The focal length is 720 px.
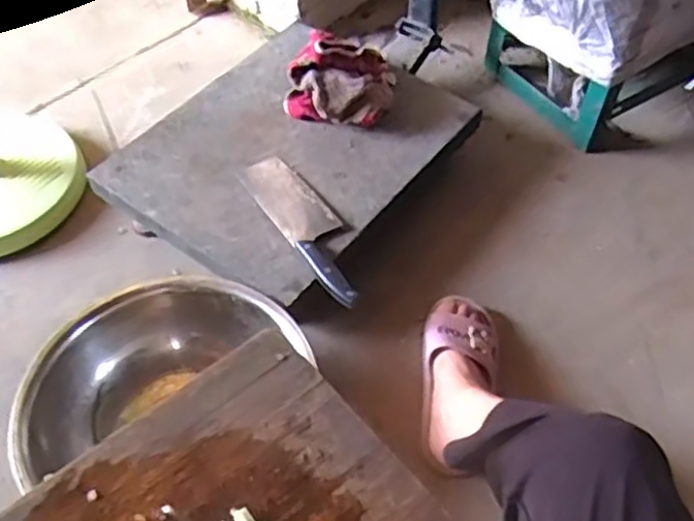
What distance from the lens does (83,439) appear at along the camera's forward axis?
36.91 inches

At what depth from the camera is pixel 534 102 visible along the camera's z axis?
1376 millimetres

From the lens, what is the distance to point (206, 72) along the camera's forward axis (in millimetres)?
1425

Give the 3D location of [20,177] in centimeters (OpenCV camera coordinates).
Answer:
(-53.7, -13.7, 118.2)

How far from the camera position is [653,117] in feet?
4.521

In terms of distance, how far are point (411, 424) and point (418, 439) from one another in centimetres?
3.4

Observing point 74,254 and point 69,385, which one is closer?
point 69,385

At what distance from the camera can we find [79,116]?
1.389m

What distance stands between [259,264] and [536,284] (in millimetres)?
450

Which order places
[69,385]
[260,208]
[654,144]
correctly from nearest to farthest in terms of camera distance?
[69,385]
[260,208]
[654,144]

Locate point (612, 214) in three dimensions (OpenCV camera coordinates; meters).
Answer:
(0.443, -0.077, 1.199)

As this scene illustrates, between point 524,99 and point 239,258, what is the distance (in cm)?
68.7

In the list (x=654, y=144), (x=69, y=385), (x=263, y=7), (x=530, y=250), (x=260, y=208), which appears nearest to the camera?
(x=69, y=385)

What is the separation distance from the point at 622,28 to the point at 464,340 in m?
0.550

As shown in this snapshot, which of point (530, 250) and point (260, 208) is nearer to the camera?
point (260, 208)

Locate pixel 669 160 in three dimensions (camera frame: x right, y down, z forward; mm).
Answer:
(592, -183, 1320)

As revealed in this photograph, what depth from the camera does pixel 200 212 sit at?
3.545ft

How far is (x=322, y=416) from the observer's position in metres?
0.613

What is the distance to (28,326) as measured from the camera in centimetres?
108.3

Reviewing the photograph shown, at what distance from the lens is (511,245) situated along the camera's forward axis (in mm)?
1170

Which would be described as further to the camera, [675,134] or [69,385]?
[675,134]

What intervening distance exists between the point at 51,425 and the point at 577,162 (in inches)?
37.50

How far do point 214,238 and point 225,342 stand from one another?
152mm
